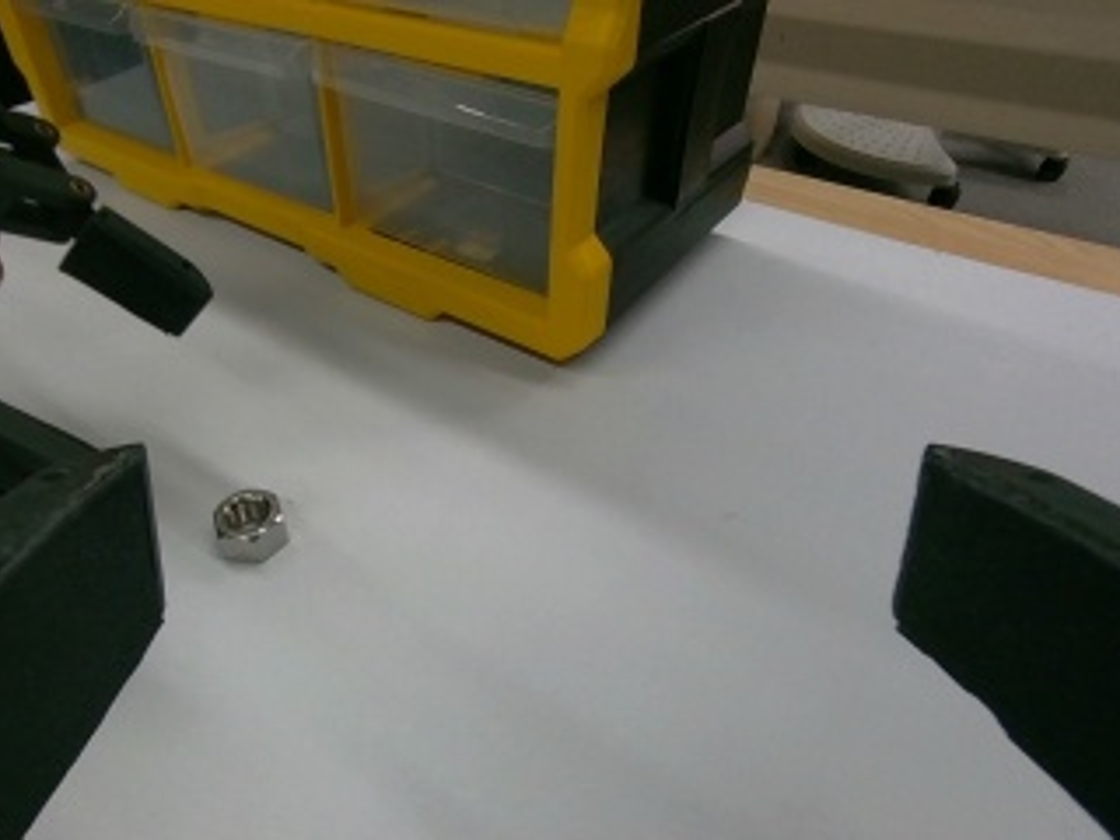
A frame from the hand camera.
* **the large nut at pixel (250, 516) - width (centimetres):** 2.1
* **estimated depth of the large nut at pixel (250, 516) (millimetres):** 241
